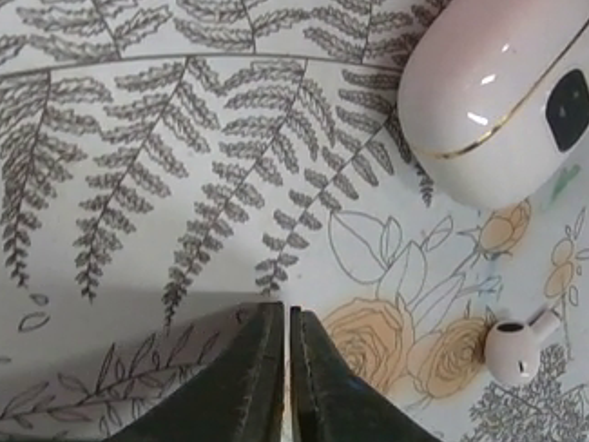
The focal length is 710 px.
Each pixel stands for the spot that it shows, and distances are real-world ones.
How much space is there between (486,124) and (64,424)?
0.098 metres

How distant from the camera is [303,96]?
13.6cm

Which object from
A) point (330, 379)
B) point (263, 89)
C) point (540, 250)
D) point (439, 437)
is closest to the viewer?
point (439, 437)

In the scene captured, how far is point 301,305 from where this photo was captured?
0.157 m

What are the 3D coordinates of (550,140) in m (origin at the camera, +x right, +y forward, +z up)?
(0.052, 0.145, 0.016)

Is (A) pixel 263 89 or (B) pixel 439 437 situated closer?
(B) pixel 439 437

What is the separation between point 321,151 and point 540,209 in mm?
81

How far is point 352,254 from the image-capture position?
0.523ft

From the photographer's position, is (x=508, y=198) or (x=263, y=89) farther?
(x=508, y=198)

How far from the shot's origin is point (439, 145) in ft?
0.447

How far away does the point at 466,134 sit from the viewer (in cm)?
13.4

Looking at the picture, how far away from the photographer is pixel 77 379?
13.1 centimetres

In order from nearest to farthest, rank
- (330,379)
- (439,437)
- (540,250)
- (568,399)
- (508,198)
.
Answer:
(439,437), (330,379), (508,198), (540,250), (568,399)

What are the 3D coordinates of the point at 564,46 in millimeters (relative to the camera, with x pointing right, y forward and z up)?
(52, 136, 33)

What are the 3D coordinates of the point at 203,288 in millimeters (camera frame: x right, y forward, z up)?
(-18, 140, -13)

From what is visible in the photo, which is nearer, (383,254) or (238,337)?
(238,337)

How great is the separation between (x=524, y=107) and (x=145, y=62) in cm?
7.1

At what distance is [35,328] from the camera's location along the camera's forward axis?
0.122 metres

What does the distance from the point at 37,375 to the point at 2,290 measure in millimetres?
19

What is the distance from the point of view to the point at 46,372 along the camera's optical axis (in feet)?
0.416

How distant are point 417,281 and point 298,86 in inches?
2.58

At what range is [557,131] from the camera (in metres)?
0.144
